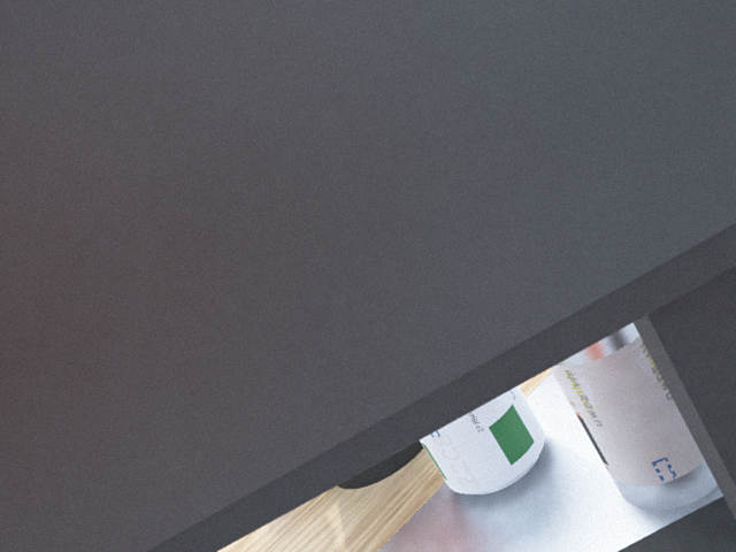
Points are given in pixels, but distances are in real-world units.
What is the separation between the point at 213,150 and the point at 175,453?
8.8 cm

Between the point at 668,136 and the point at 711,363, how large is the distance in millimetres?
73

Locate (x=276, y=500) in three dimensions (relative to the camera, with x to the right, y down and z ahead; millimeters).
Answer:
(-27, 67, 225)

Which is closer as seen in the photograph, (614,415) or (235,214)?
(235,214)

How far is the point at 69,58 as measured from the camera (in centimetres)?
19.2

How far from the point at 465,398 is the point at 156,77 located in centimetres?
12.1

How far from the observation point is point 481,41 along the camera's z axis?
19.5 cm

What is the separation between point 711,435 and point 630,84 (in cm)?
11.3

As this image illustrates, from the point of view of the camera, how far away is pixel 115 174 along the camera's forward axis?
7.85 inches

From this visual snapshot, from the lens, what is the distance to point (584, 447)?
0.43 metres

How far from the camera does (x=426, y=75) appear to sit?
0.643 ft

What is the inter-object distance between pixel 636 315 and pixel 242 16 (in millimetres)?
134

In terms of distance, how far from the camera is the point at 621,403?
1.107 feet

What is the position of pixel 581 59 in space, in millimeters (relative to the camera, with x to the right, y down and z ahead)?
(55, -56, 197)

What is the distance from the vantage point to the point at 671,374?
0.24 m

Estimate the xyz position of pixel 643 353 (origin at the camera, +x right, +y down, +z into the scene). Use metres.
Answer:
(0.120, 0.034, 0.332)

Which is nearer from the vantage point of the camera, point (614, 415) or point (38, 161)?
point (38, 161)

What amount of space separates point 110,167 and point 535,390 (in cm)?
38.4

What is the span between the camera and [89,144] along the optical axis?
0.647ft

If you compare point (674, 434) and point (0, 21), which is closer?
point (0, 21)

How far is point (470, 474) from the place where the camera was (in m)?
0.43
